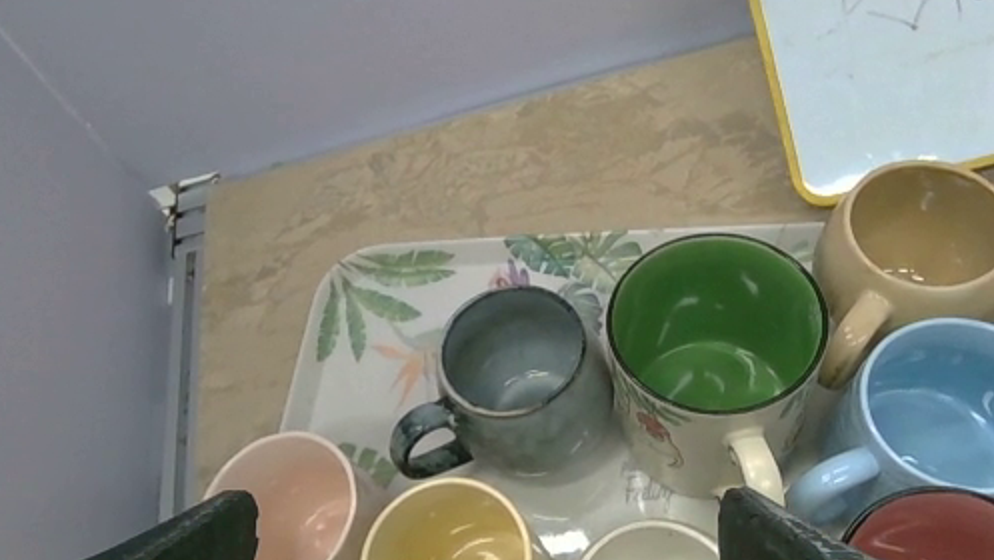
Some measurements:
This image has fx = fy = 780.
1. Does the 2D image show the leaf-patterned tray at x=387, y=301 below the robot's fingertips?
No.
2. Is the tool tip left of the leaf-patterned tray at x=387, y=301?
No.
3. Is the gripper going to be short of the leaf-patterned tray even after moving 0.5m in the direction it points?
No.
